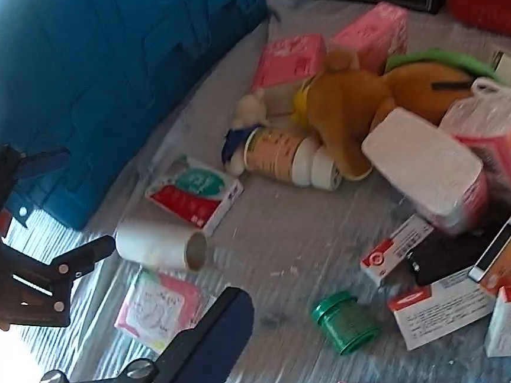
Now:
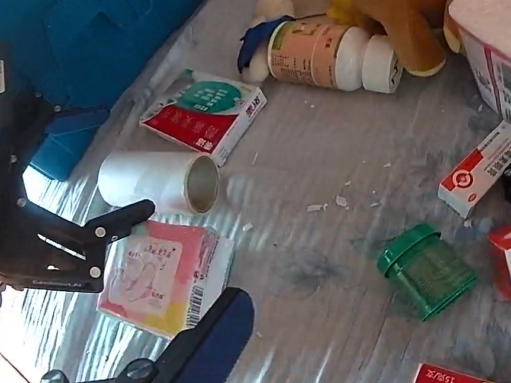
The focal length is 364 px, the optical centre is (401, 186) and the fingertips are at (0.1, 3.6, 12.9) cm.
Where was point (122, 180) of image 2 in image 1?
[137, 241]
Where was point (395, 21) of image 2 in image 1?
[333, 141]
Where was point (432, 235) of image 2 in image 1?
[349, 298]
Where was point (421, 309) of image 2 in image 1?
[339, 347]
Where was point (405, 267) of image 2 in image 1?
[330, 318]
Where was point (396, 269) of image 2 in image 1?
[325, 319]
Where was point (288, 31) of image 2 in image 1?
[259, 138]
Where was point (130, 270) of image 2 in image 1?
[145, 306]
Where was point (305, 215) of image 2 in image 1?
[268, 278]
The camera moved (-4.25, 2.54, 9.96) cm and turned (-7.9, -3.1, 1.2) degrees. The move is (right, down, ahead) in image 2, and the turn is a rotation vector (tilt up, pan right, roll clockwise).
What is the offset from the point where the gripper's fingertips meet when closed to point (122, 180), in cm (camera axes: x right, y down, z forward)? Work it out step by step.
Match in image 1: (137, 241)
Lens distortion: too large to triangulate
Estimated depth ~ 21.2 cm
Right of the camera ~ -20.8 cm
Down from the camera ~ -0.5 cm
From the fingertips = (right, down, depth) - fingertips = (-20.8, -0.5, 21.2) - (0.1, 3.6, 12.9) = (-20.9, -4.1, 8.3) cm
Between the fingers? no
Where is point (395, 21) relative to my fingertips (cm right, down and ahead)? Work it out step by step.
Match in image 1: (333, 141)
Lens distortion: too large to triangulate
Estimated depth ~ 22.4 cm
Right of the camera ~ -0.4 cm
Down from the camera ~ -11.0 cm
From the fingertips = (right, down, depth) - fingertips = (-0.4, -11.0, 22.4) - (0.1, 3.6, 12.9) = (-0.5, -14.6, 9.5) cm
Between the fingers? no
